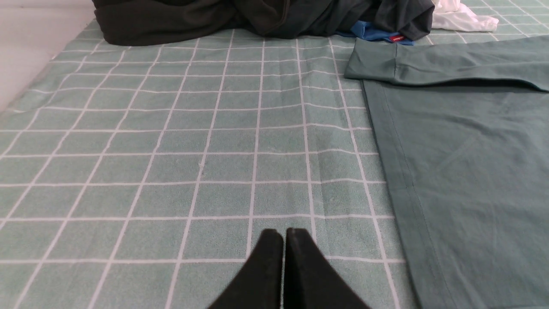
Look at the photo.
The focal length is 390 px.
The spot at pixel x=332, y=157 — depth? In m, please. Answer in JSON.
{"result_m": 0.355}
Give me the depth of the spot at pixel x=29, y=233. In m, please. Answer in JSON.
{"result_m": 0.294}
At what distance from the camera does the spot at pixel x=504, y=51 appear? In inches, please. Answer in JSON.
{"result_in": 20.6}
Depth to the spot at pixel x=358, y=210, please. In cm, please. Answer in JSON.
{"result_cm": 30.6}
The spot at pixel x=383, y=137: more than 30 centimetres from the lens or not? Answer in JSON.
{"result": true}
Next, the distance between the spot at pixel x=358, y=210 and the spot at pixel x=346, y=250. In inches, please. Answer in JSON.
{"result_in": 1.7}
